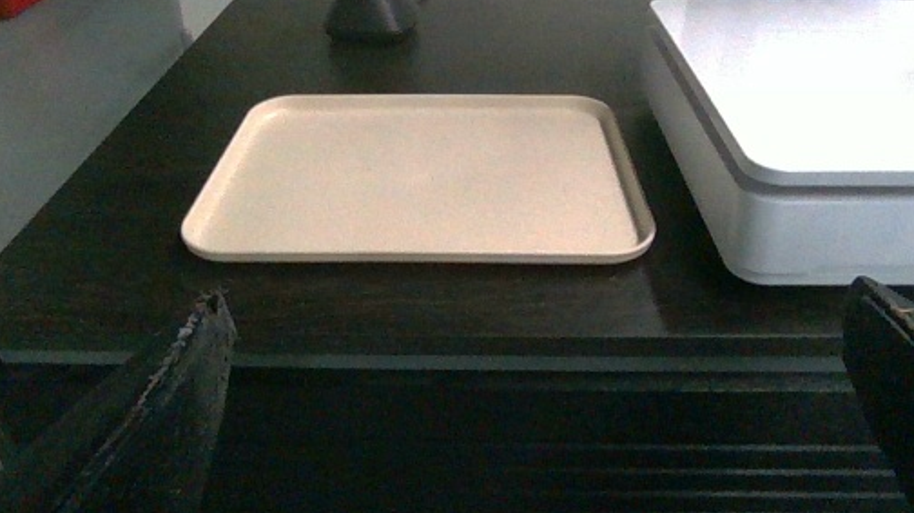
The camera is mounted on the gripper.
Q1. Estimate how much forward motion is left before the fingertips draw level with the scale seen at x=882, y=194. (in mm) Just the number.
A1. 240

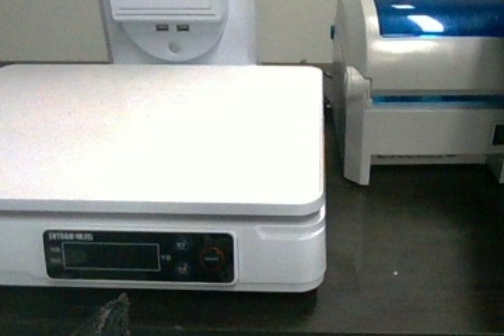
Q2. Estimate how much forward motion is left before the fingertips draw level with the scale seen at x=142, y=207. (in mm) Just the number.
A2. 239

